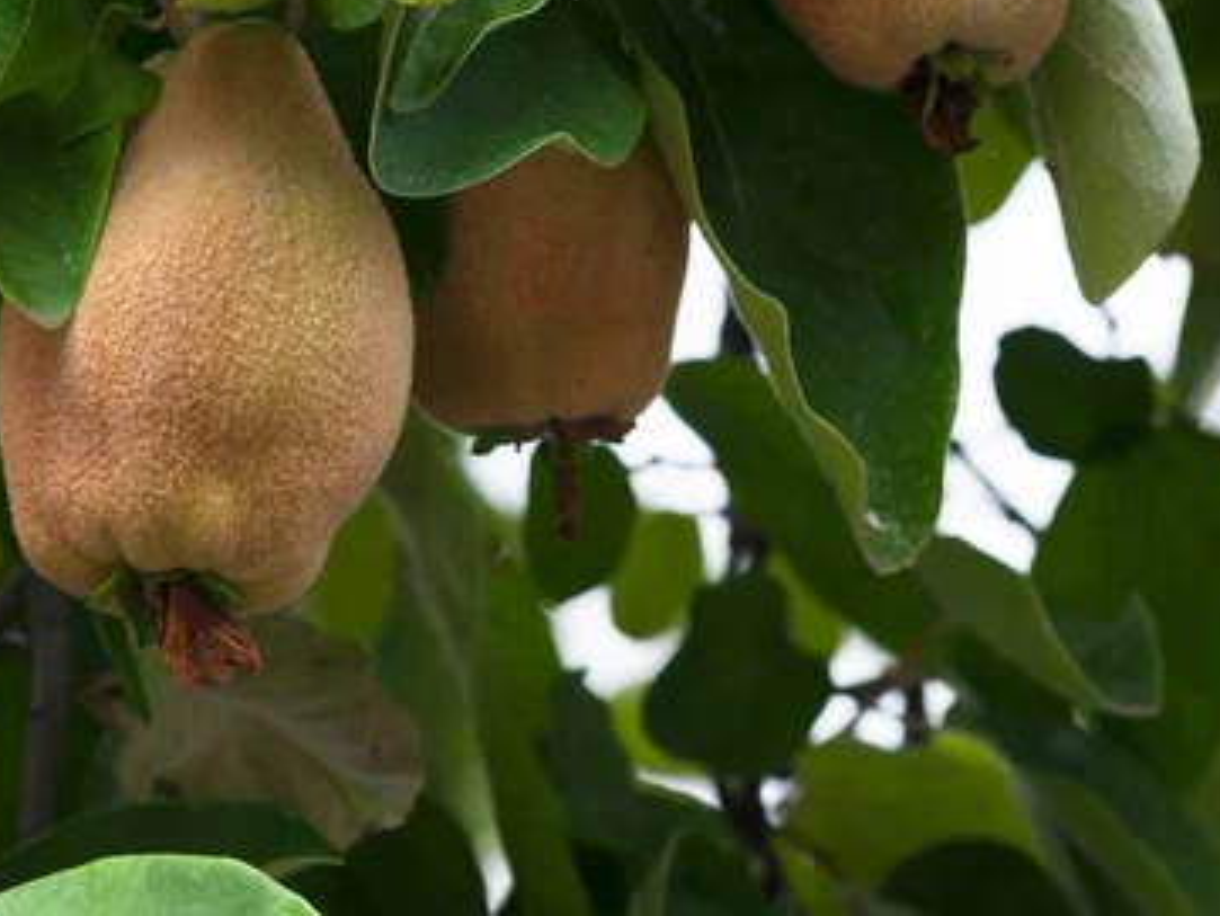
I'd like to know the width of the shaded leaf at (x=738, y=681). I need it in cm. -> 3.4 cm
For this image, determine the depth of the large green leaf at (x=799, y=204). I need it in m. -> 0.583 m
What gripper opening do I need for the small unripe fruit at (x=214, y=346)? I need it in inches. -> 1.8 in
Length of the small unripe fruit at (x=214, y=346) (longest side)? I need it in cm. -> 7.2 cm
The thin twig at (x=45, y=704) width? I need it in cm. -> 0.6 cm
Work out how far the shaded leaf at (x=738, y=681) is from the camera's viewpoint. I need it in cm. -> 78.5 cm
